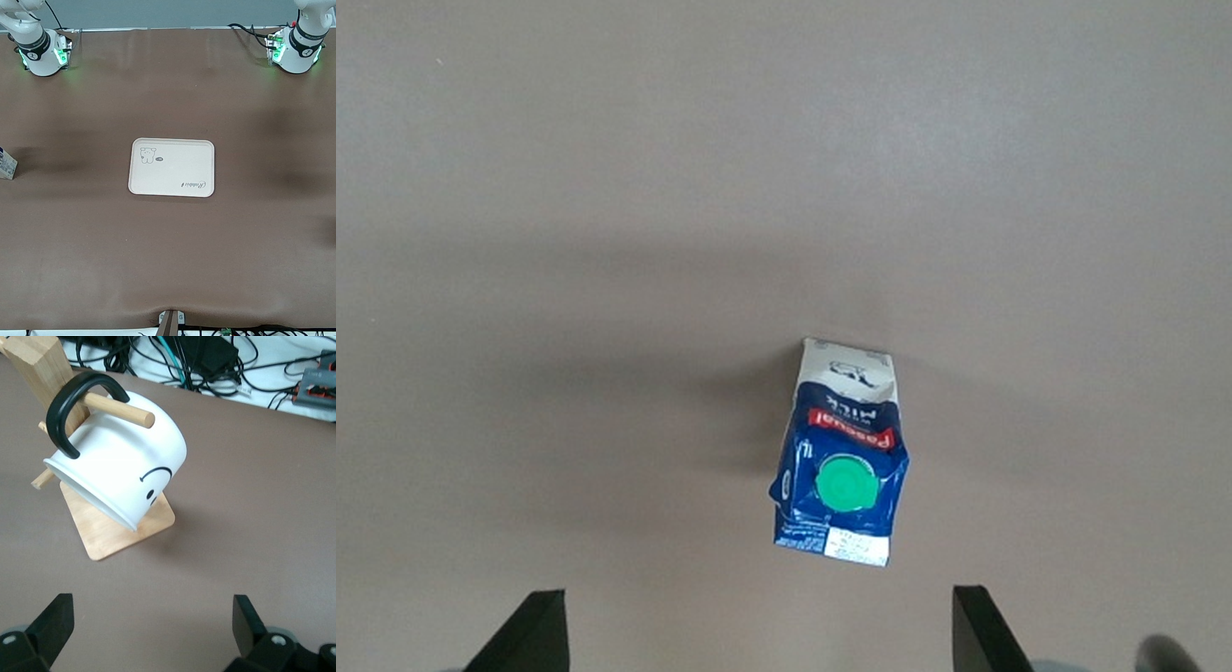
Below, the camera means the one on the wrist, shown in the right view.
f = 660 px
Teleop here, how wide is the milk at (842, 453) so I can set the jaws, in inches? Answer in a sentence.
The physical width of the milk at (842, 453) comes out to 2.9 inches.

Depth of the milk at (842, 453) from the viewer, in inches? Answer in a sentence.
The distance between the lens and the milk at (842, 453) is 15.1 inches.

